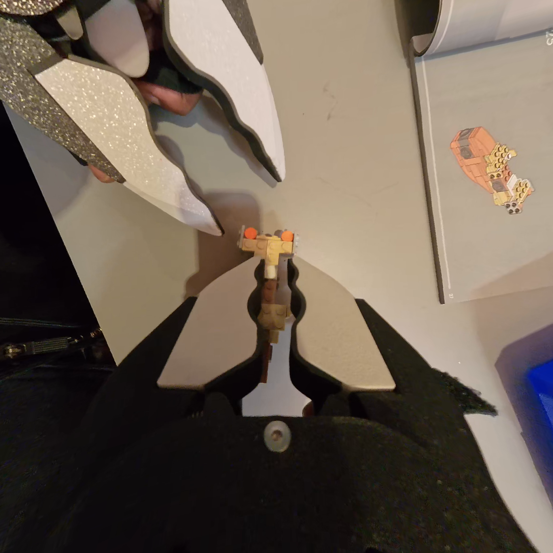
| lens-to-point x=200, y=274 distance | 18.3 cm |
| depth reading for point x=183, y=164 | 17.6 cm |
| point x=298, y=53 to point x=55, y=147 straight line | 19.4 cm |
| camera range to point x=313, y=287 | 10.1 cm |
